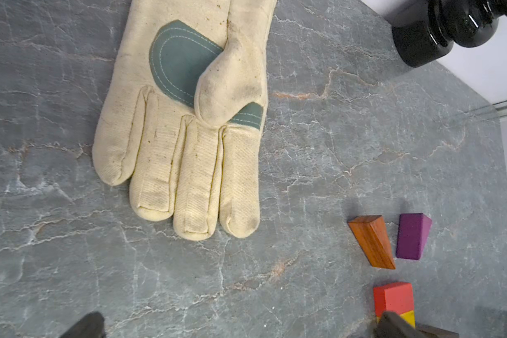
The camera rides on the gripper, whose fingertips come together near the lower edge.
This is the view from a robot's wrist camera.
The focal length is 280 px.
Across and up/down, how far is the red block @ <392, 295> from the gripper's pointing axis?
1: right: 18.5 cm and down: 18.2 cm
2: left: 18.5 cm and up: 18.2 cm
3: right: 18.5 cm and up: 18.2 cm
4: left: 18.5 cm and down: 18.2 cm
1
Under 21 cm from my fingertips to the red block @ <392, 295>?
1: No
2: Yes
1
